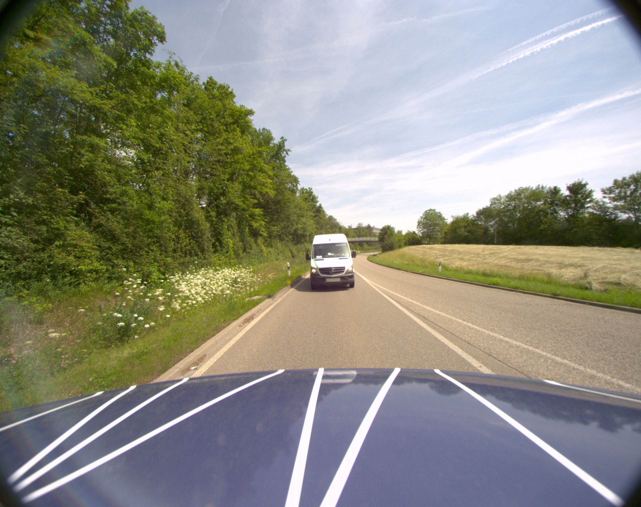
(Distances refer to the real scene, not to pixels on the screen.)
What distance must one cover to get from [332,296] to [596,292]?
953 cm

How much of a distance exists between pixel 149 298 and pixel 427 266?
1868 cm

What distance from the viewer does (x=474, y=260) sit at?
18728 mm

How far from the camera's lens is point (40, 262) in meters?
5.22

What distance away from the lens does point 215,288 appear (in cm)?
933

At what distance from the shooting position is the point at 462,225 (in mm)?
69203

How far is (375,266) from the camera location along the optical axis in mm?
26117

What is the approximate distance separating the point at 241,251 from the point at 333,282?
842 centimetres

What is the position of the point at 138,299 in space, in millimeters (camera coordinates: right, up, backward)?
(-5085, -1193, -6233)

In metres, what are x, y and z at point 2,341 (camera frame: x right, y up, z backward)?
(-5.64, -1.50, -3.98)

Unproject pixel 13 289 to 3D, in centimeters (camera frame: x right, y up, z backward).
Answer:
(-653, -71, -476)

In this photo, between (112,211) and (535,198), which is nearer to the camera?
(112,211)

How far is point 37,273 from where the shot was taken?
513 centimetres

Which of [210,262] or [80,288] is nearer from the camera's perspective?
[80,288]

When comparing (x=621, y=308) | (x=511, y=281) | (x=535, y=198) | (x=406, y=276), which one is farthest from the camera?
(x=535, y=198)

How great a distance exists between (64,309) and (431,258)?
88.9 ft

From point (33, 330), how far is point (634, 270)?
66.0ft

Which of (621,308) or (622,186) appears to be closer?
(621,308)

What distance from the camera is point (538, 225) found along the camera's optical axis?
4122 cm

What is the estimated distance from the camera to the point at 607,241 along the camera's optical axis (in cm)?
3123

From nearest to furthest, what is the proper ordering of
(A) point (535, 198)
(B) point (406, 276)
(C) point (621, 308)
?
(C) point (621, 308) < (B) point (406, 276) < (A) point (535, 198)

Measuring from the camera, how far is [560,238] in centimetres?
3706

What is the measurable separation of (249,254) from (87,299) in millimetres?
11614
